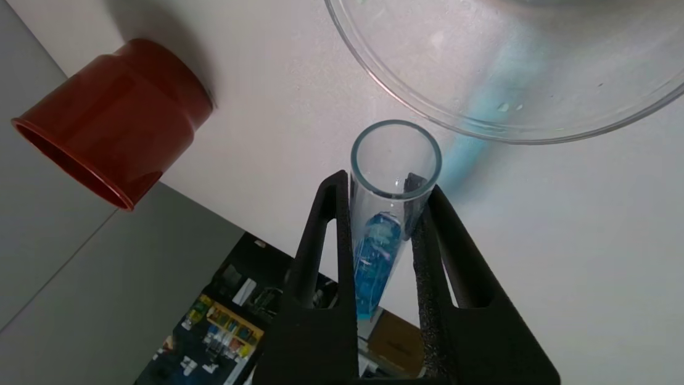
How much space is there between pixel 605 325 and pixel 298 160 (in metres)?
0.22

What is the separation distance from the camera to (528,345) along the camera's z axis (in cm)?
7.1

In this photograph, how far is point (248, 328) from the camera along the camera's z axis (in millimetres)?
2276

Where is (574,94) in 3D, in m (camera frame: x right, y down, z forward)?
(0.063, -0.026, 0.106)

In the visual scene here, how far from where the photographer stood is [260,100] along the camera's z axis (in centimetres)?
25.1

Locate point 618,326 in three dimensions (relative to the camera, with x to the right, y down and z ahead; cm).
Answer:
(16.4, 8.0, 23.1)

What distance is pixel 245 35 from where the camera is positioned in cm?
20.8

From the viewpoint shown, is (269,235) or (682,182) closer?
(682,182)

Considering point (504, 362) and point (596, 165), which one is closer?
point (504, 362)

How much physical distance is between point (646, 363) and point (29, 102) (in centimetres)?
55.7

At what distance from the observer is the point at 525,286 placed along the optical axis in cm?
25.4

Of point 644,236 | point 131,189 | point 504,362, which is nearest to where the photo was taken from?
point 504,362

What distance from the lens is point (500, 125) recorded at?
0.12 meters

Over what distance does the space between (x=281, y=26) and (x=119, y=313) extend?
65.4 cm

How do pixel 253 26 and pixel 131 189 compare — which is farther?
pixel 131 189

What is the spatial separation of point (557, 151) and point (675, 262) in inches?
2.98

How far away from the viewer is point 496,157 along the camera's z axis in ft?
0.59

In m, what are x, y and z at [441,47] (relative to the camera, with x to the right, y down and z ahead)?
(0.032, -0.046, 0.126)

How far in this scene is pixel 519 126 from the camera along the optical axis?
11.3cm

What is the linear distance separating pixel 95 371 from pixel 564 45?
0.82 meters

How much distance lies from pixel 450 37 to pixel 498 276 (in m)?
0.18

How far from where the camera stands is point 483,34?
12.9 centimetres

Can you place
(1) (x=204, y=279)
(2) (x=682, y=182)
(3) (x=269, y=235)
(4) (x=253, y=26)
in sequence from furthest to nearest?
(1) (x=204, y=279), (3) (x=269, y=235), (4) (x=253, y=26), (2) (x=682, y=182)
